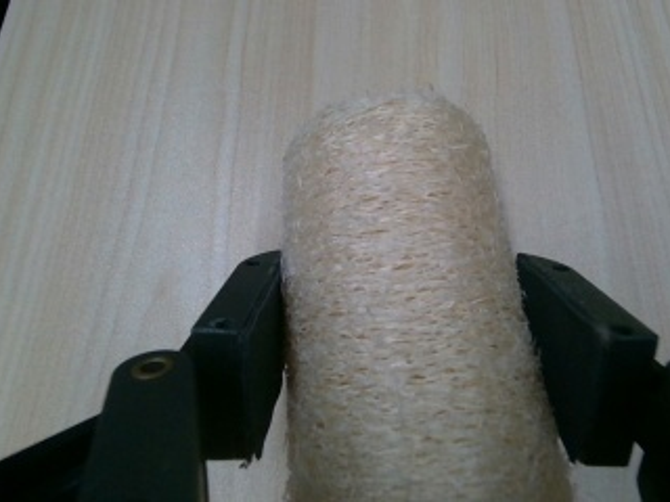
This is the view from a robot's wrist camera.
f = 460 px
Operator: What is the true 3D distance from the loofah roll at (398, 304) to the spot at (84, 220)? I need it in centimetres. Reply in plain English.
Robot: The loofah roll at (398, 304) and the spot at (84, 220) are 10.8 centimeters apart.
Operator: For my depth test, please say which of the spot at (28, 166) and the loofah roll at (398, 304) is the farther object. Reply in plain English.
Robot: Measured from the camera, the farther of the spot at (28, 166) and the loofah roll at (398, 304) is the spot at (28, 166).
Operator: Estimate the camera's range to the spot at (604, 180). I need it in centimetres. Reply in plain English.
Robot: The spot at (604, 180) is at a depth of 12.5 centimeters.
